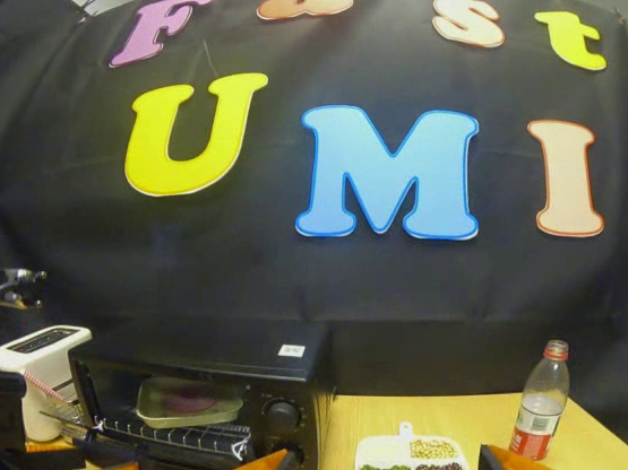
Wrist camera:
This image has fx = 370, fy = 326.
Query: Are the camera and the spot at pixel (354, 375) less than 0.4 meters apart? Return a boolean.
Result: False
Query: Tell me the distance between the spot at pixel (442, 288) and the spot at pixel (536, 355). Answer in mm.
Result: 255 millimeters
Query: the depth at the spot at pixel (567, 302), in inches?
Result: 22.4 inches
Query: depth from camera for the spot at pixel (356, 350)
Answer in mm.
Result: 614 millimeters
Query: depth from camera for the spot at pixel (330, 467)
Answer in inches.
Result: 15.6 inches
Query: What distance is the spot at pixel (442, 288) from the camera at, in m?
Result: 0.600 meters
